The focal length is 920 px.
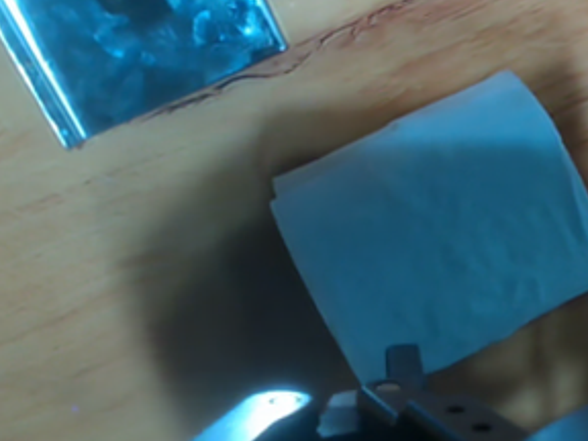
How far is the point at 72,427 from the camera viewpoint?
0.438m

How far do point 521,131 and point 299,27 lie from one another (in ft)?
0.381

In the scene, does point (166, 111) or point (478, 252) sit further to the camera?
point (166, 111)

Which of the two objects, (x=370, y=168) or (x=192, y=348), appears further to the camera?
(x=192, y=348)

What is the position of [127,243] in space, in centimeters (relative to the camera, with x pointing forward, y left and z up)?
(41.8, 7.3, -1.0)

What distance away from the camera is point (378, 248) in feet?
1.094

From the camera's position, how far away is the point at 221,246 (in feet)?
1.380

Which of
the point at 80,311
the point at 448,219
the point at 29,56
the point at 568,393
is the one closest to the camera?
the point at 448,219

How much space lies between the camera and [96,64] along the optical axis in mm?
391

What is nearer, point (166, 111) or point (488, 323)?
point (488, 323)

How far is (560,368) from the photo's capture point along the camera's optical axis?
1.472ft

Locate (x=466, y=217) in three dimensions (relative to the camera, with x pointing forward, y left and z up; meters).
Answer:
(0.333, -0.063, 0.001)

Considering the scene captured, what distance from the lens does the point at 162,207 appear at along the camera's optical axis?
414 millimetres

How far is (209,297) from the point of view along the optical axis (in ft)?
1.399

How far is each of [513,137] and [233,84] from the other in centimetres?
13.0

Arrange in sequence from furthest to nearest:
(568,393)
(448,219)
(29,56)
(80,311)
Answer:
1. (568,393)
2. (80,311)
3. (29,56)
4. (448,219)

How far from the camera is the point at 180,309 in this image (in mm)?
427

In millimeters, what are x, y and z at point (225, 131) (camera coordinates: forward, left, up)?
(408, 30, 39)

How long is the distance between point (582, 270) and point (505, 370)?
0.116m

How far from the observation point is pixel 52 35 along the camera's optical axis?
1.269 feet

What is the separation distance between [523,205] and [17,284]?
0.224m

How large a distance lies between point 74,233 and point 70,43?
0.083m

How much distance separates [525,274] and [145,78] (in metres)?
0.177
